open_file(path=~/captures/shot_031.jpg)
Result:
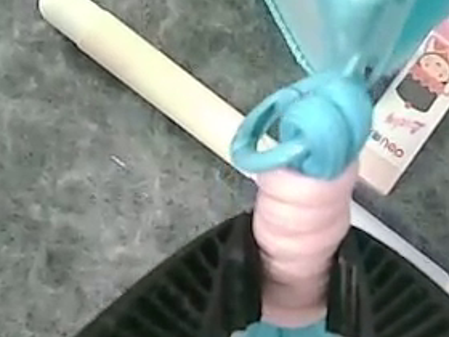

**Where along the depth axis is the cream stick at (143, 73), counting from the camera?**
19.7 cm

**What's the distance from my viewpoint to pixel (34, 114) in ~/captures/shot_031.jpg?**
20.4 cm

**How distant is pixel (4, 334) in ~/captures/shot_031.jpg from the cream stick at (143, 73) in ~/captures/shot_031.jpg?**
7.7 cm

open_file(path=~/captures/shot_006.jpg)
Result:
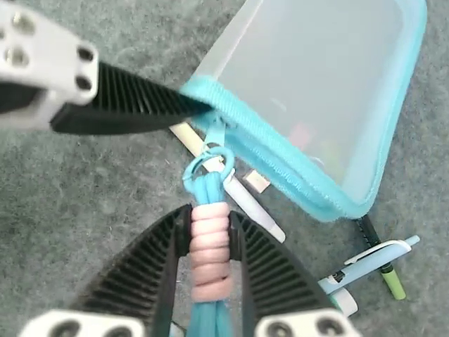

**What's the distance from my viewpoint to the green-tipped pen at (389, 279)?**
25.0 cm

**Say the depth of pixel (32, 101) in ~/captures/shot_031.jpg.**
20.5 cm

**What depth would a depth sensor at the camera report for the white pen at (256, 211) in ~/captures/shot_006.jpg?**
23.7 cm

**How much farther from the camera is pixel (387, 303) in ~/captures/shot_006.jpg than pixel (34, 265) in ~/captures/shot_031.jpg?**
5.2 cm

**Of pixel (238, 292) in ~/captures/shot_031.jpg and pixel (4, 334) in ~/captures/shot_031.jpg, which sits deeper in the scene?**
pixel (4, 334) in ~/captures/shot_031.jpg

